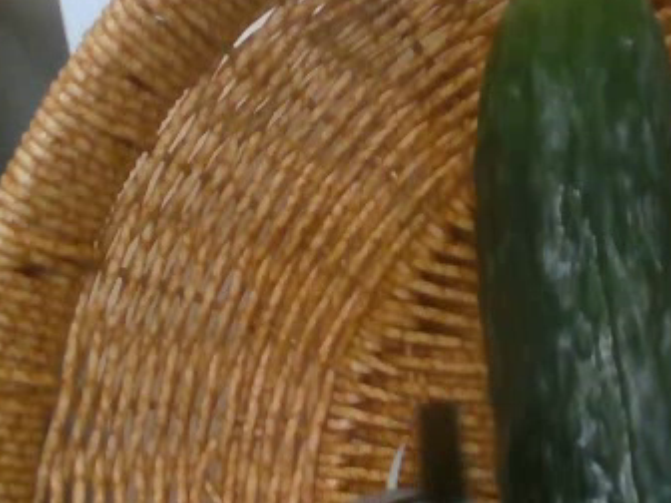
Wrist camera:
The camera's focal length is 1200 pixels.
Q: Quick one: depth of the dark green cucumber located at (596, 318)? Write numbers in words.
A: Eighteen centimetres
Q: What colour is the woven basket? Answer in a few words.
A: Golden brown
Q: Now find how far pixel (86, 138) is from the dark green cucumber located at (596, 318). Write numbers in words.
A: Nine centimetres
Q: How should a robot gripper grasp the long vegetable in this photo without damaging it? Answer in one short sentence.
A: Grip it gently across its narrow width, near the middle, so the skin isn't bruised.
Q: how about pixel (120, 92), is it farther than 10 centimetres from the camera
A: Yes
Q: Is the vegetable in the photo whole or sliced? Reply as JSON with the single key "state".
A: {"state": "whole"}
